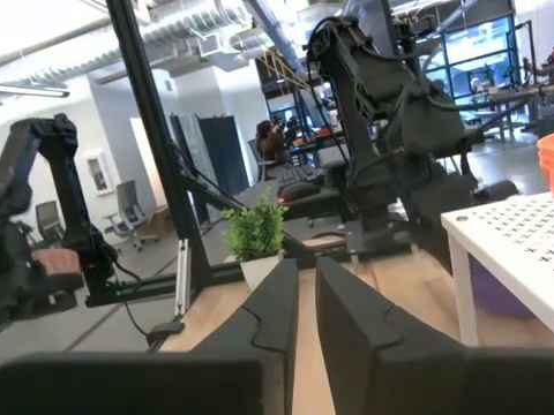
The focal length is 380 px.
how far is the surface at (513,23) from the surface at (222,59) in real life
3.60m
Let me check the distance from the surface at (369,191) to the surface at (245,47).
4.88m
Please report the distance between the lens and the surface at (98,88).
4.66m
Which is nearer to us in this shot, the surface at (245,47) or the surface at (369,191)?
The surface at (369,191)
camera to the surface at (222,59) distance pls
5.08m
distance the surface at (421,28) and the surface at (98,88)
4.47m
